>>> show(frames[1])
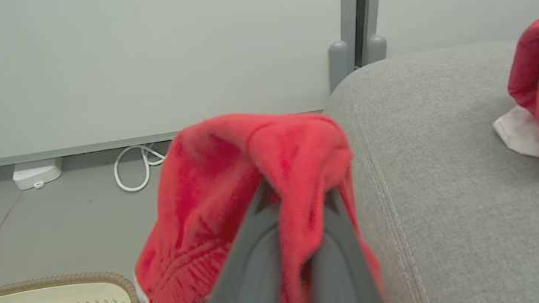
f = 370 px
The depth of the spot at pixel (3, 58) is 67.6 centimeters.
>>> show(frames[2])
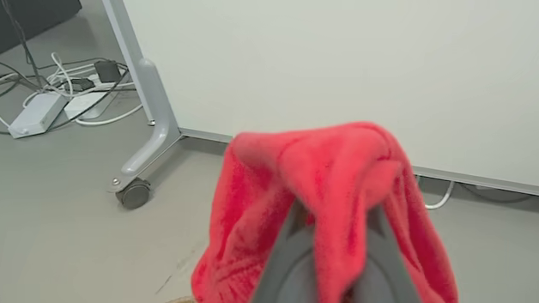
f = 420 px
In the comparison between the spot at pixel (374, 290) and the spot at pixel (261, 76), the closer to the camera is the spot at pixel (374, 290).
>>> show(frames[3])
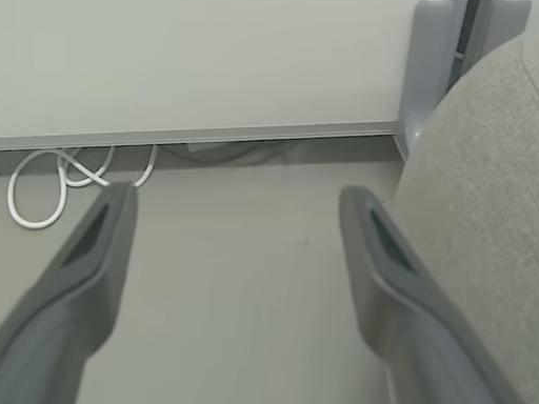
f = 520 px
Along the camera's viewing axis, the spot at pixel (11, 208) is 64.2 centimeters out.
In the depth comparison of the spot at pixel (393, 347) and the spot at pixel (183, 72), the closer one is the spot at pixel (393, 347).
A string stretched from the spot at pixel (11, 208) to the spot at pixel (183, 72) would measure 28.9 centimeters.
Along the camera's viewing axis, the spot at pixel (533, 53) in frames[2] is 51.7 centimeters out.
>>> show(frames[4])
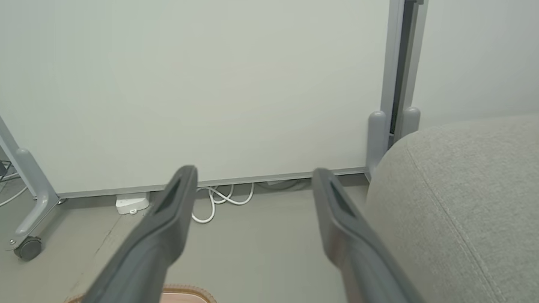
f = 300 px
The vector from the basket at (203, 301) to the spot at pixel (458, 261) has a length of 35.2 centimeters.
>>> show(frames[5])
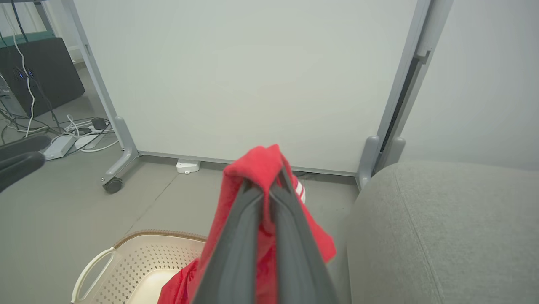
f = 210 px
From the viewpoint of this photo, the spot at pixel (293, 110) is 65.6 centimeters away.
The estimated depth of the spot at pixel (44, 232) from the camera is 63.2 centimeters.
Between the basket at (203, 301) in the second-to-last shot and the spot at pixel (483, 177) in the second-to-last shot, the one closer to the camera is the spot at pixel (483, 177) in the second-to-last shot.
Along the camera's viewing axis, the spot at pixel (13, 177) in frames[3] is 68.2 centimeters out.
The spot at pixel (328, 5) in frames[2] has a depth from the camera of 62.2 centimeters.
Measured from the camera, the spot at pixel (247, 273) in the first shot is 6.7 centimeters away.
